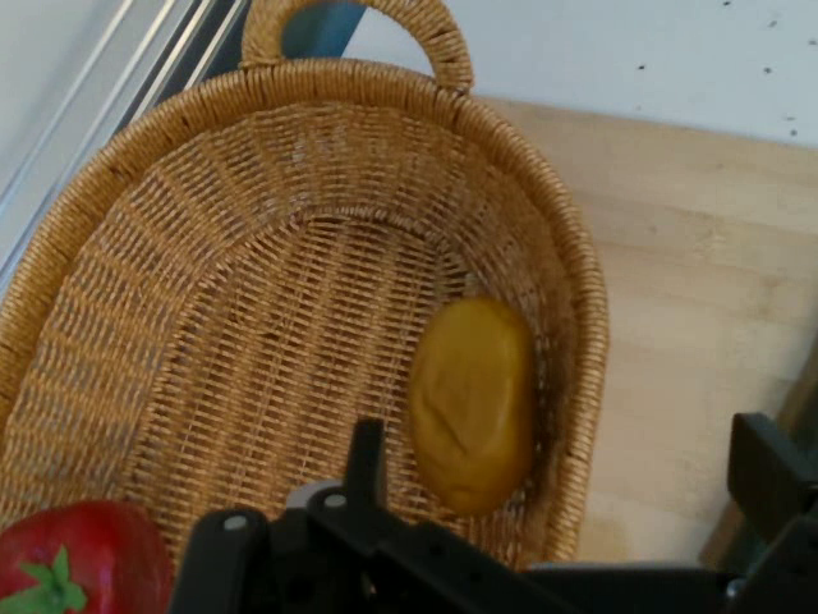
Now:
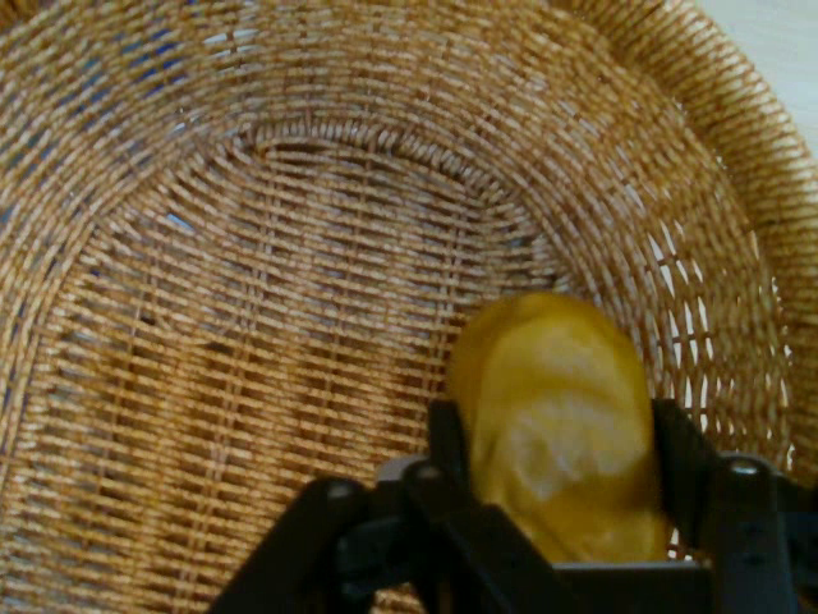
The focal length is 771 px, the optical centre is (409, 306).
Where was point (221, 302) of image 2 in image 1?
[274, 309]
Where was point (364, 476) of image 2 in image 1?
[349, 416]
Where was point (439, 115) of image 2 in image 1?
[411, 200]
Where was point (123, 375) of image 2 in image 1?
[215, 350]
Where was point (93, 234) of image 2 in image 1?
[207, 270]
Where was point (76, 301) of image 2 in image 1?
[193, 308]
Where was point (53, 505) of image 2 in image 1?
[167, 426]
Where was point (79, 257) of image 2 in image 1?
[197, 283]
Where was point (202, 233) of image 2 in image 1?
[267, 270]
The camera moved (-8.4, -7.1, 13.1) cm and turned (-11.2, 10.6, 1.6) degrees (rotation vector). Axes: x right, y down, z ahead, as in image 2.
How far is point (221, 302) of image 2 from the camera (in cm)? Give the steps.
In image 1: (274, 309)
Lens distortion: small
Without the rotation = (274, 309) rotated by (11.2, -10.6, -1.6) degrees = (114, 158)
Parallax in y = 158 − 302 = -144 px
Pixels from centre = 158 − 306 = -148 px
Depth = (focal length × move down − pixels from centre × move ahead) / parallax = (771 × (-7.1) − (-148) × 13.1) / (-144) = (-5474.1 − (-1938.8)) / (-144) = -3535.3 / (-144) = 24.6 cm
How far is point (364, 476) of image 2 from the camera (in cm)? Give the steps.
In image 1: (349, 416)
Lens distortion: small
Without the rotation = (349, 416) rotated by (11.2, -10.6, -1.6) degrees = (204, 269)
Parallax in y = 269 − 476 = -207 px
Pixels from centre = 269 − 306 = -37 px
Depth = (focal length × move down − pixels from centre × move ahead) / parallax = (771 × (-7.1) − (-37) × 13.1) / (-207) = (-5474.1 − (-484.7)) / (-207) = -4989.4 / (-207) = 24.1 cm
